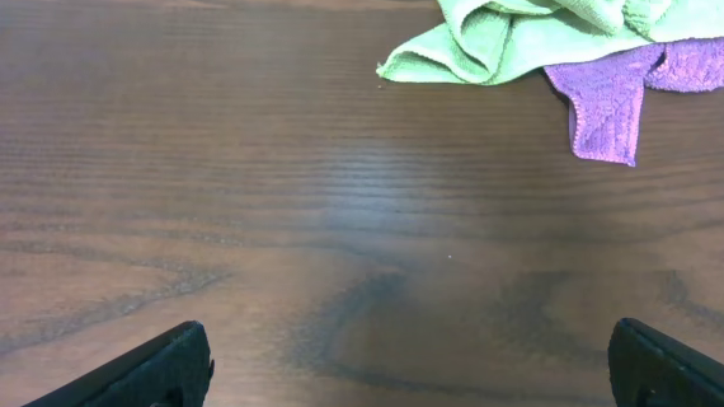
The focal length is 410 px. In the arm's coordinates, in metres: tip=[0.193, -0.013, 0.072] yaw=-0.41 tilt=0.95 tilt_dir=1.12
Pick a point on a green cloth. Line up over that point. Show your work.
Green cloth: pixel (558, 10)
Where the gripper would land: (388, 388)
Gap right in the image ≈ 0.096 m
Gap up in the image ≈ 0.206 m
Image right, in the arm's axes = (cos(yaw), sin(yaw)) = (cos(-0.41), sin(-0.41)) = (0.917, -0.399)
Image up, in the arm's axes = (-sin(yaw), cos(yaw)) = (0.399, 0.917)
Move = gap right × image right + gap up × image up = 0.096 × (0.917, -0.399) + 0.206 × (0.399, 0.917) = (0.170, 0.151) m
Target = tip + move = (0.193, -0.013) + (0.170, 0.151) = (0.363, 0.138) m
Length of the move = √(0.170² + 0.151²) = 0.227 m
Lined up already (within 0.02 m)? 0.227 ≥ 0.02, so no
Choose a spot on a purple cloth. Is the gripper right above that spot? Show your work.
Purple cloth: pixel (607, 101)
Where the gripper would land: (388, 388)
Gap right in the image ≈ 0.116 m
Gap up in the image ≈ 0.143 m
Image right, in the arm's axes = (cos(yaw), sin(yaw)) = (cos(-0.41), sin(-0.41)) = (0.917, -0.399)
Image up, in the arm's axes = (-sin(yaw), cos(yaw)) = (0.399, 0.917)
Move = gap right × image right + gap up × image up = 0.116 × (0.917, -0.399) + 0.143 × (0.399, 0.917) = (0.163, 0.085) m
Target = tip + move = (0.193, -0.013) + (0.163, 0.085) = (0.356, 0.072) m
Length of the move = √(0.163² + 0.085²) = 0.184 m
Lined up (within 0.02 m)? 0.184 ≥ 0.02, so no
